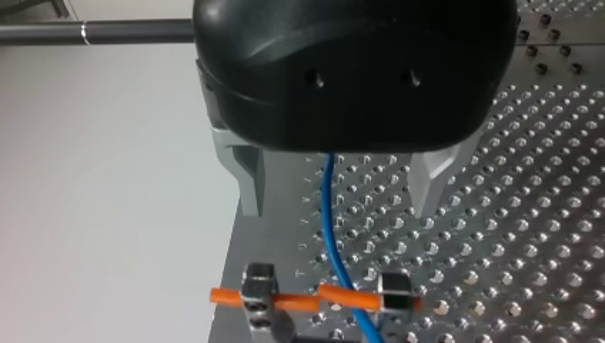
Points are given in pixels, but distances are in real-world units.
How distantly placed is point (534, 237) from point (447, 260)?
0.060 metres

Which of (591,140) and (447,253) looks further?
(591,140)

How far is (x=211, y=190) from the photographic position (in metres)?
0.329

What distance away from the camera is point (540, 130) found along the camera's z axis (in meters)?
0.345

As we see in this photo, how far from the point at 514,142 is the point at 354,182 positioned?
13.1 centimetres

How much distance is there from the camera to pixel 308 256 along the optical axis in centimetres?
27.9

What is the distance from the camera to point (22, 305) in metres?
0.274

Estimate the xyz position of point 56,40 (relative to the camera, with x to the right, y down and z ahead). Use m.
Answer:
(-0.319, -0.183, 0.552)

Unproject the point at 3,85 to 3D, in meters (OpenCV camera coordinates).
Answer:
(-0.329, -0.108, 0.470)

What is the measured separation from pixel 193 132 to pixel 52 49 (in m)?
0.281

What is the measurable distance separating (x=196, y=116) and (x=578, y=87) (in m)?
0.339

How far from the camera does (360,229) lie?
29.0 cm

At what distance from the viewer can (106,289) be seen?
0.912 feet

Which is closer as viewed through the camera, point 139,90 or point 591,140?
point 591,140

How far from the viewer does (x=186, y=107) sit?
40.5cm

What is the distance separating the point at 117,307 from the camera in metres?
0.269

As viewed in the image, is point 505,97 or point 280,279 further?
point 505,97
